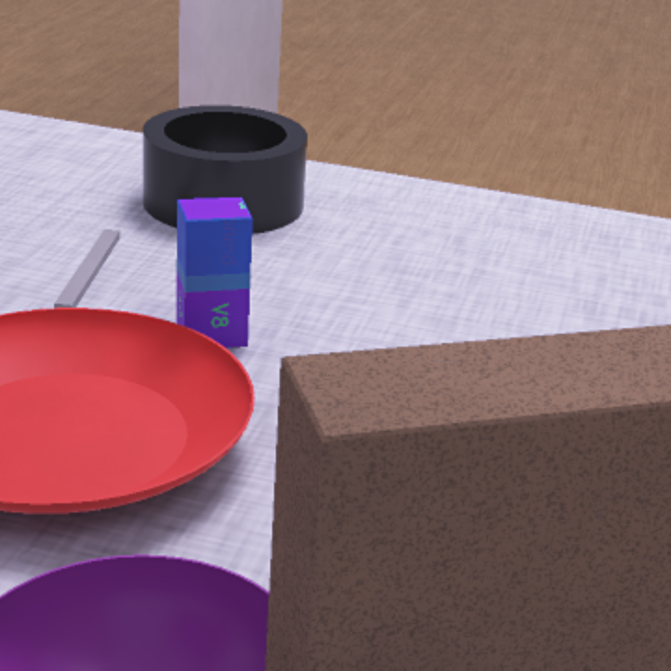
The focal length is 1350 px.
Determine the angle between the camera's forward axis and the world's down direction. About 62 deg
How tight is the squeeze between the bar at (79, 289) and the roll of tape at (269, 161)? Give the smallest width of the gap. About 3.4 cm
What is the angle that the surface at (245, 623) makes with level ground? About 64 deg
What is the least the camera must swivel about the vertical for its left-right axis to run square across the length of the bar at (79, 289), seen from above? About 4 deg
